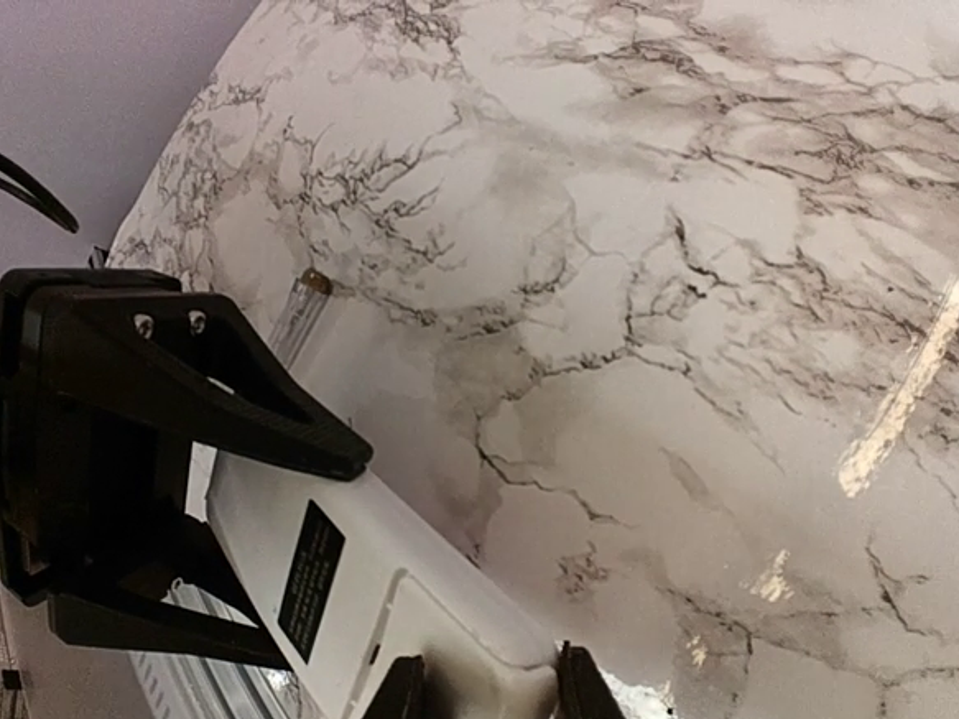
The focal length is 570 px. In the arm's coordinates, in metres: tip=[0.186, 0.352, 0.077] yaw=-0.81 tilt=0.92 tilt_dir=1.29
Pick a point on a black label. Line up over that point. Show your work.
Black label: at (319, 543)
Where the gripper would land: (486, 675)
Error right in the image ≈ -0.042 m
Error up in the image ≈ 0.024 m
Image right, in the arm's axes = (cos(yaw), sin(yaw)) = (cos(-0.81), sin(-0.81)) = (0.689, -0.724)
Image up, in the arm's axes = (-sin(yaw), cos(yaw)) = (0.724, 0.689)
Move = error right × image right + error up × image up = -0.042 × (0.689, -0.724) + 0.024 × (0.724, 0.689) = (-0.012, 0.047) m
New position = tip + move = (0.186, 0.352) + (-0.012, 0.047) = (0.174, 0.399) m
Distance to move = √((-0.012)² + 0.047²) = 0.049 m
Lined up before moving (within 0.02 m)? 0.049 ≥ 0.02, so no
